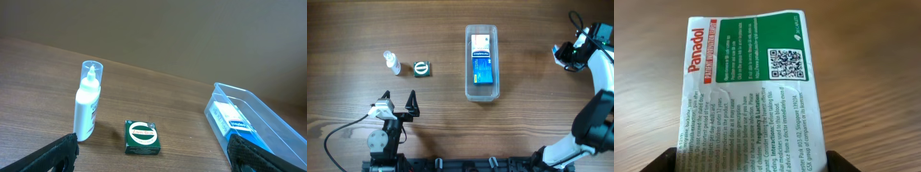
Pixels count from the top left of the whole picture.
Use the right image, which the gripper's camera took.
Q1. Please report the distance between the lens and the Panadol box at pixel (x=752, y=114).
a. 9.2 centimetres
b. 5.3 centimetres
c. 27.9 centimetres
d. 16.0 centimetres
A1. a. 9.2 centimetres

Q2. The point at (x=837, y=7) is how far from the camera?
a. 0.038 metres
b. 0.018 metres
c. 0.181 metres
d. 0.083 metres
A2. c. 0.181 metres

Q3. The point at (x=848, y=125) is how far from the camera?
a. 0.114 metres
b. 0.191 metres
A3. b. 0.191 metres

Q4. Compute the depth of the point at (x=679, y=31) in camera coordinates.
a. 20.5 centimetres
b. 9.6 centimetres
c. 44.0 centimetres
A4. a. 20.5 centimetres

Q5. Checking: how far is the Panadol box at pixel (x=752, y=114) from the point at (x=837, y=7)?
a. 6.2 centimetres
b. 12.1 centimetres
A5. b. 12.1 centimetres

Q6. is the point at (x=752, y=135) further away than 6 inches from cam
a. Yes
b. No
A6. b. No

